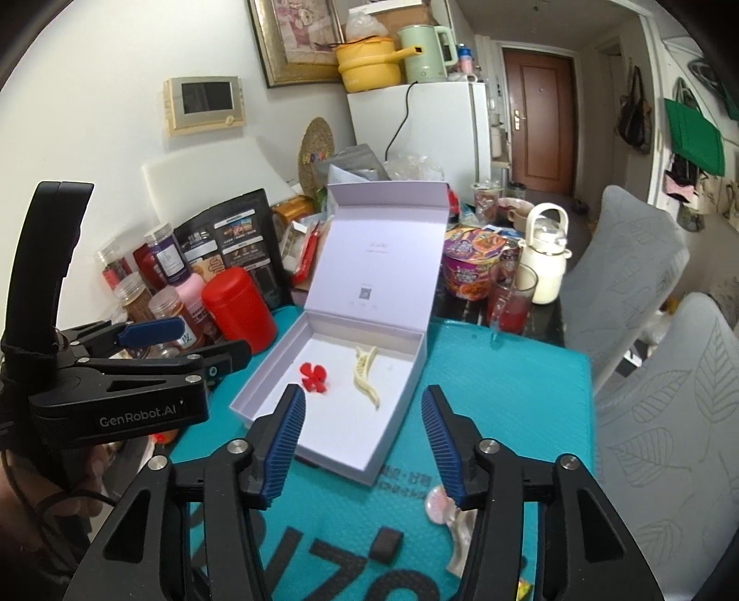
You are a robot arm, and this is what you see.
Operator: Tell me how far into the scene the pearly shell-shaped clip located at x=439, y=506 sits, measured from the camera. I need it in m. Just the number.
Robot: 0.266
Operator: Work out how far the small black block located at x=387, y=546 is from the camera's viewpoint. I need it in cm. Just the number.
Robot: 22.0
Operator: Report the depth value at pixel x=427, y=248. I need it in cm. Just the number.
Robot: 44.6
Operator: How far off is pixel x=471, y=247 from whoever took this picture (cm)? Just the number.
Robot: 50.7
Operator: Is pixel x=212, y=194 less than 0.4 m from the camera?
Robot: No.
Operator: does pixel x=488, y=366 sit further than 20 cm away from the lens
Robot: Yes.
